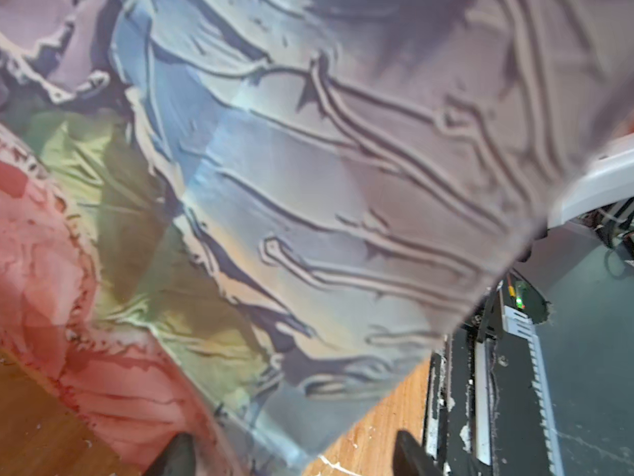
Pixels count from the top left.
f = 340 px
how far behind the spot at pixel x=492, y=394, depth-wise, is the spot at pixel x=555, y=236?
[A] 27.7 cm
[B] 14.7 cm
[A] 27.7 cm
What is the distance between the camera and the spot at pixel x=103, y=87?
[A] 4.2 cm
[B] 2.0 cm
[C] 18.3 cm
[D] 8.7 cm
[D] 8.7 cm
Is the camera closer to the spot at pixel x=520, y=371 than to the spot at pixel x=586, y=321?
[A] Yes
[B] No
[A] Yes
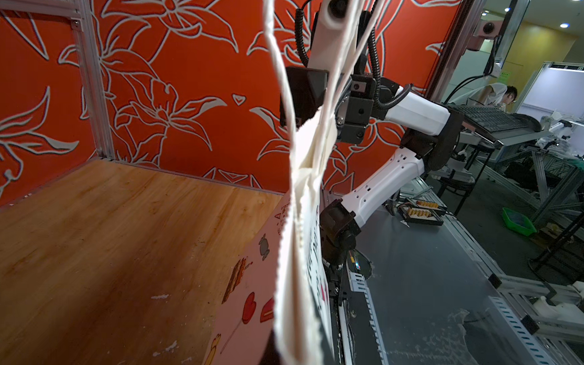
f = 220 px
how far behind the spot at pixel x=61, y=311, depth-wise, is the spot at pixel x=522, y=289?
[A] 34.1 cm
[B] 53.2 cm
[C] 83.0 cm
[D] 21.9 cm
[D] 21.9 cm
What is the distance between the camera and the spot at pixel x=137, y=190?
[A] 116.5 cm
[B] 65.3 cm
[B] 65.3 cm
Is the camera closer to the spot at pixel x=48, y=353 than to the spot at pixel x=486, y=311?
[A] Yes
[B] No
[A] Yes
